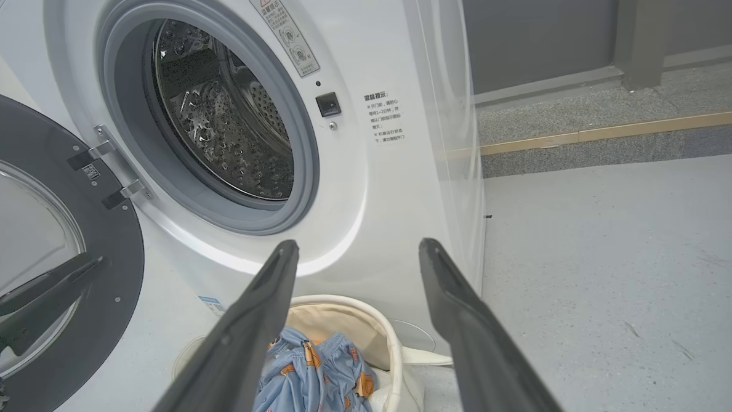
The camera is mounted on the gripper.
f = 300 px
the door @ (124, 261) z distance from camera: 47.8 cm
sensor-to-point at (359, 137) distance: 31.9 cm
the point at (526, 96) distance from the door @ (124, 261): 117.9 cm
